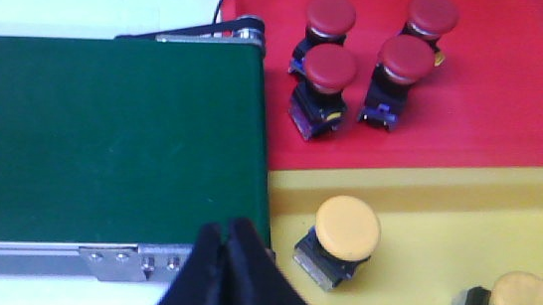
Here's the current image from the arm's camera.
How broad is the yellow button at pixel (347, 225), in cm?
About 4 cm
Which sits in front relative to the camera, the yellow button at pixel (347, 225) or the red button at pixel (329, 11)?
The yellow button
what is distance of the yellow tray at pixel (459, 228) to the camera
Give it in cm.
About 36 cm
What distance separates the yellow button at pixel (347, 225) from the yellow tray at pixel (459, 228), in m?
About 0.13 m
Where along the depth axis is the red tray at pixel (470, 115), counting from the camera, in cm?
About 41 cm
